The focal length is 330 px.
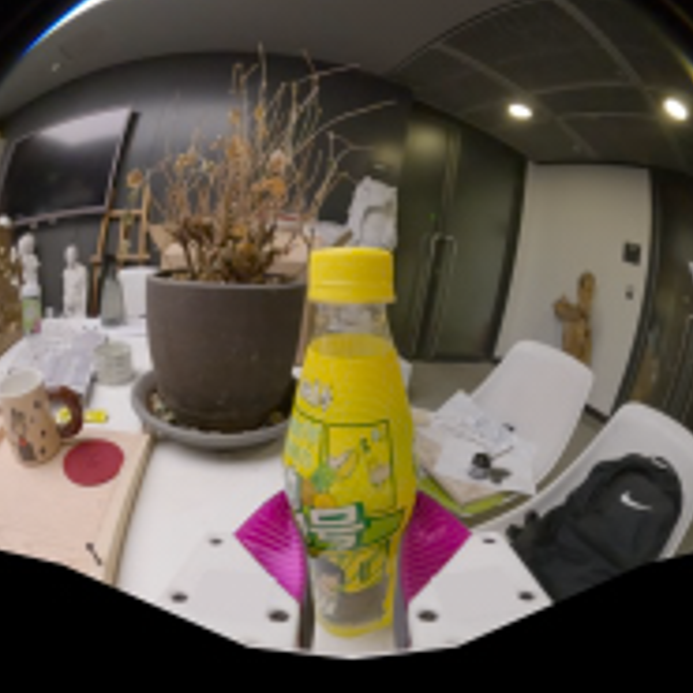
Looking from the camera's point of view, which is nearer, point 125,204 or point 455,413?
point 455,413

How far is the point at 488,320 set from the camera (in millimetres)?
3700

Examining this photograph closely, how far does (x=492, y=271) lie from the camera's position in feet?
11.471

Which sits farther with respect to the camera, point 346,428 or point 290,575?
point 346,428

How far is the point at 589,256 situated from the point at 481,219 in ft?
4.269

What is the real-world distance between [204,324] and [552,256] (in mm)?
3895

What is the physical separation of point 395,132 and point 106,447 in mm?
3021

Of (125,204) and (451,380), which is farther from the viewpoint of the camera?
(451,380)

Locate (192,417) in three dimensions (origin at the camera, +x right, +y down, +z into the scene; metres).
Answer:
(-0.196, 0.088, 0.378)

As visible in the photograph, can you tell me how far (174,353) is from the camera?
344mm

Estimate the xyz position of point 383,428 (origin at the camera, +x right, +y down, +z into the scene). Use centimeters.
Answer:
(1.2, 2.6, 10.3)

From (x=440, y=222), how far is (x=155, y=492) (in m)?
3.294

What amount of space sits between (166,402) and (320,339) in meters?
0.378

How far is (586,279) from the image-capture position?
247.2cm

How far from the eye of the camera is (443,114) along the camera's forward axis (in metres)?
2.666

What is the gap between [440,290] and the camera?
3.283 metres

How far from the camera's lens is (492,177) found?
3107 millimetres

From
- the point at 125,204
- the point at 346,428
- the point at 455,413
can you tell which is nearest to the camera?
the point at 346,428

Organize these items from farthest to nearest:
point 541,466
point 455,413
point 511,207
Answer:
point 511,207
point 455,413
point 541,466

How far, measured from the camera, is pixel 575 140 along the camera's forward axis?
2.140 metres

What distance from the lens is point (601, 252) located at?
252.3 centimetres

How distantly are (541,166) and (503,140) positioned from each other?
24.91 inches

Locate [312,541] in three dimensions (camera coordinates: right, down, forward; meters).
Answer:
(-0.013, 0.074, 0.109)
